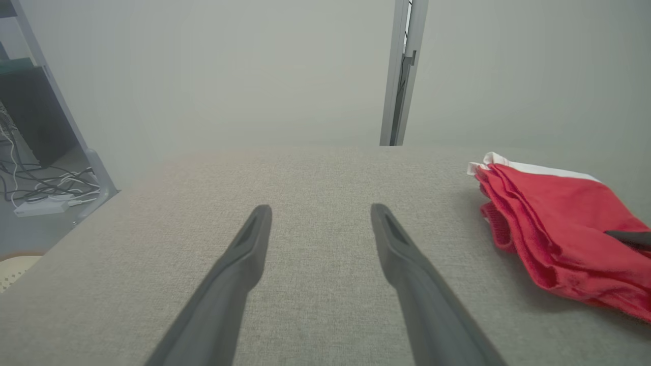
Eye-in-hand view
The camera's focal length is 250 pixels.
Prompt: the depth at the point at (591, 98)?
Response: roughly 61.1 cm

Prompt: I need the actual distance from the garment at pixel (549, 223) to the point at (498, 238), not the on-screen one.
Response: roughly 4.7 cm

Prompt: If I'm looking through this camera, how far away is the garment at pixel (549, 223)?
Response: roughly 18.5 cm

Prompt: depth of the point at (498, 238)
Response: roughly 22.5 cm

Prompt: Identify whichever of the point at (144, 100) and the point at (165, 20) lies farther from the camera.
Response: the point at (144, 100)

